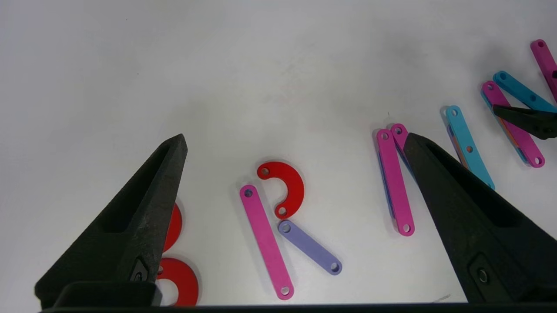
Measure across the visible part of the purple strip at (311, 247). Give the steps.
Real size ≈ 9.0 cm
Opposite edges: (279, 222), (340, 271)
Apparent size = √((340 − 279)² + (271 − 222)²) = 78 px
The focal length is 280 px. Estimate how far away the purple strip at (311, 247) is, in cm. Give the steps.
Distance from the camera = focal length × real size / apparent size = 280 × 9.0 / 78 = 32.3 cm
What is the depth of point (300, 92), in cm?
35.4
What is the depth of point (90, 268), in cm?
6.7
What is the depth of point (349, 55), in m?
0.37
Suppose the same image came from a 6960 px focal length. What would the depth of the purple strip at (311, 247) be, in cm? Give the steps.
Distance from the camera = focal length × real size / apparent size = 6960 × 9.0 / 78 = 803.1 cm
